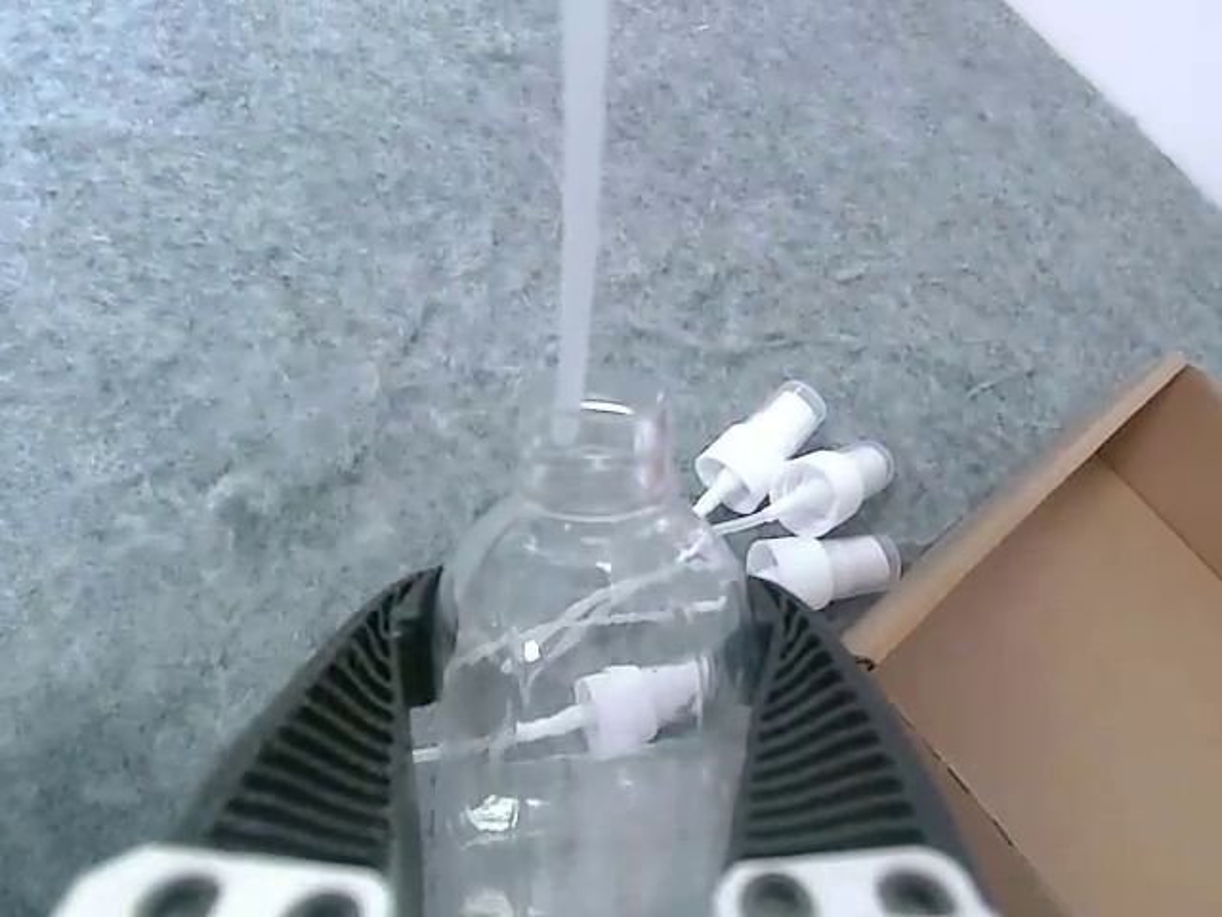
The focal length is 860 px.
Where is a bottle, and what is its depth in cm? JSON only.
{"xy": [592, 717], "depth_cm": 11.8}
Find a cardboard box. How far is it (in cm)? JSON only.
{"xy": [1045, 654], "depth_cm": 26.5}
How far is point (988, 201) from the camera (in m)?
0.34
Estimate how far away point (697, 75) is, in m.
0.33
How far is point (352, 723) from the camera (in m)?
0.10
